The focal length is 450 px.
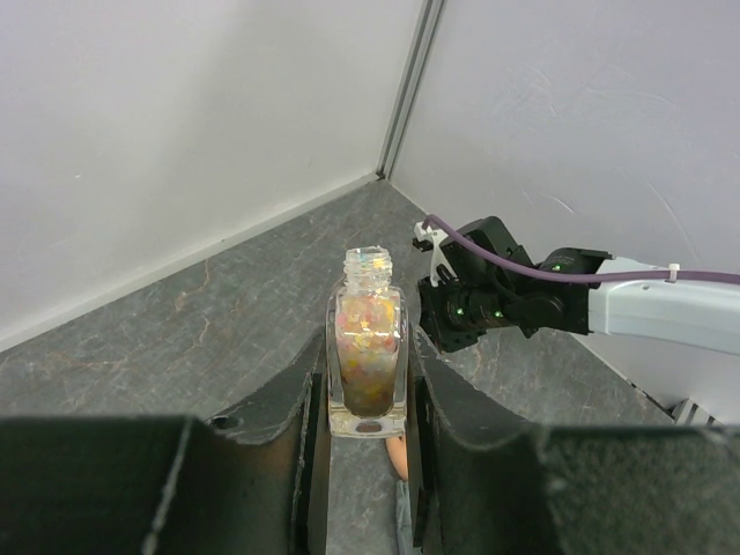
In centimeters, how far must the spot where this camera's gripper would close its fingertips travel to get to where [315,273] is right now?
62.7

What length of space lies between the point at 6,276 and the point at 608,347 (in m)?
0.917

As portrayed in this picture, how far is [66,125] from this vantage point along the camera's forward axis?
0.480m

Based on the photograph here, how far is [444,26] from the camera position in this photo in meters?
0.773

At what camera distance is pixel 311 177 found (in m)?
0.858

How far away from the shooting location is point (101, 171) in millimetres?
544

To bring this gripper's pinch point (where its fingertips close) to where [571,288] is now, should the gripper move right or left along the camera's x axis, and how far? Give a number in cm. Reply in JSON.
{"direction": "right", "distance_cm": 17.8}

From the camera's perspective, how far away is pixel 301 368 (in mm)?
114

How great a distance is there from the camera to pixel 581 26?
25.02 inches

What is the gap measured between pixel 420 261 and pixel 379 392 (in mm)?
739

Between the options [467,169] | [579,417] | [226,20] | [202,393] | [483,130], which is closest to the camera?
[226,20]

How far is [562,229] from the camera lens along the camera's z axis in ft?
2.603

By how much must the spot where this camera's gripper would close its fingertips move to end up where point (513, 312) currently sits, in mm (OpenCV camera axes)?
(137, 15, 298)

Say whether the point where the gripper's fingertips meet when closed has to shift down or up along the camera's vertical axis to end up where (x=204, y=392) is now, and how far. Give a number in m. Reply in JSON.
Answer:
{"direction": "down", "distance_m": 0.132}

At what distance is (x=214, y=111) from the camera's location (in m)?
0.603

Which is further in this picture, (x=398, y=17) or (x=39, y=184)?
(x=398, y=17)

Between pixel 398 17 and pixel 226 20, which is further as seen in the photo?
pixel 398 17

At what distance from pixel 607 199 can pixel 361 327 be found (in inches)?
28.59

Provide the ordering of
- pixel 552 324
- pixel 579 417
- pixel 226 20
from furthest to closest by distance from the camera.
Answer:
pixel 579 417, pixel 226 20, pixel 552 324

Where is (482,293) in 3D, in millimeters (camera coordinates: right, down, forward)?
(113, 15, 485)

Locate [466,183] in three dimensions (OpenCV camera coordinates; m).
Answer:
(0.176, -0.187, 0.888)

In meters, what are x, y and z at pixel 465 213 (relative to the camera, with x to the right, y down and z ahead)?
(0.180, -0.133, 0.922)

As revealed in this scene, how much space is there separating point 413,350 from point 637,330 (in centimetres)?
34.6

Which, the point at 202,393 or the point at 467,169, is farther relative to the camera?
the point at 467,169

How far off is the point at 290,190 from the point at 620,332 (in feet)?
2.002

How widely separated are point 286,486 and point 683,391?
0.903 m

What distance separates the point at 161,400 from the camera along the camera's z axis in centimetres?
57.8
